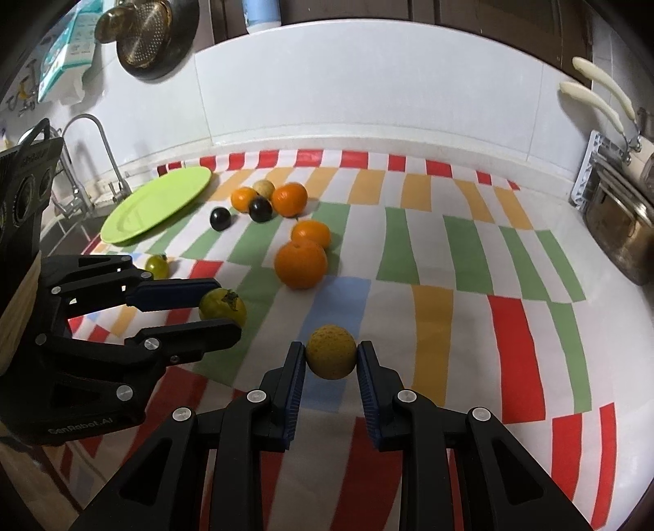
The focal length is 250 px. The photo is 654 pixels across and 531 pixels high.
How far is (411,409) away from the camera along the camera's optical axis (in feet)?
0.224

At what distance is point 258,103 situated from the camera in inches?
13.15

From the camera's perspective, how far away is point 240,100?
33.0 cm

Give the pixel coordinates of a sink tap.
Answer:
(109, 150)

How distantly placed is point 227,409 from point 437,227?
0.820 feet

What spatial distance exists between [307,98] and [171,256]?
308 mm

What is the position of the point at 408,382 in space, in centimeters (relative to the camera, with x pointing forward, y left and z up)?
(14.3, -4.8, -6.3)

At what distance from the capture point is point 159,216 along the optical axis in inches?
11.84

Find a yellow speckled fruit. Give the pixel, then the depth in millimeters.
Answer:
(331,351), 108 millimeters

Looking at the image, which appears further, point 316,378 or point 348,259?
point 348,259

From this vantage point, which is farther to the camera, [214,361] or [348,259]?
[348,259]

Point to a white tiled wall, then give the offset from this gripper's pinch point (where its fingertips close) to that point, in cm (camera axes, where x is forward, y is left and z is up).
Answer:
[367,81], offset (15.6, -5.3, 33.5)

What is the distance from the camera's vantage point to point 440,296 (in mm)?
186

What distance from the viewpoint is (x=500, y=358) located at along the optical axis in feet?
0.474

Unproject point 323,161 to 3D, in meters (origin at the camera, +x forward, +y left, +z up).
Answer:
(0.366, 0.011, 0.190)

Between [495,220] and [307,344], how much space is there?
0.894ft

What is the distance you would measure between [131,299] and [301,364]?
10.2cm

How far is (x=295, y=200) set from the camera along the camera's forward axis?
24.9cm

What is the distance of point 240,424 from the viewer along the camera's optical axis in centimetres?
6.3

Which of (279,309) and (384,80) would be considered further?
(384,80)
